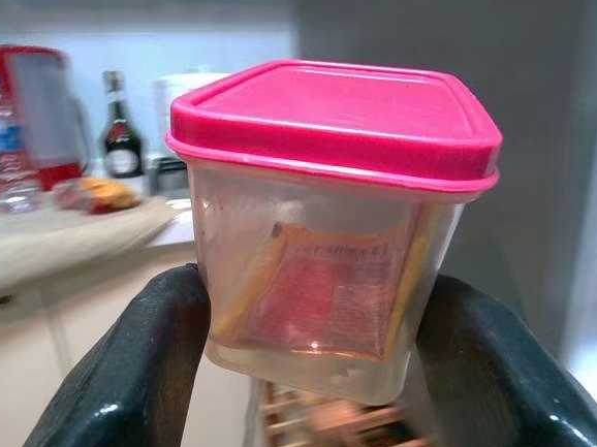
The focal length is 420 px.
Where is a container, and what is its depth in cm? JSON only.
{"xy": [336, 172], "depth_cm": 7.0}
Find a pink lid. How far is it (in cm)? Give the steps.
Position in the image: (404, 128)
Edge pixels: (175, 100), (501, 139)
Size in pixels = sqrt((501 - 175)^2 + (139 - 100)^2) = 328 px
Real size: about 5.9 cm
Distance = focal length * real size / size in pixels = 420 * 5.9 / 328 = 7.6 cm
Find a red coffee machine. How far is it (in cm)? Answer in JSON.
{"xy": [30, 73], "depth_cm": 82.5}
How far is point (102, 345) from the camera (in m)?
0.067
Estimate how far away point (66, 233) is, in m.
0.551
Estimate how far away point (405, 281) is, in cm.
8.4
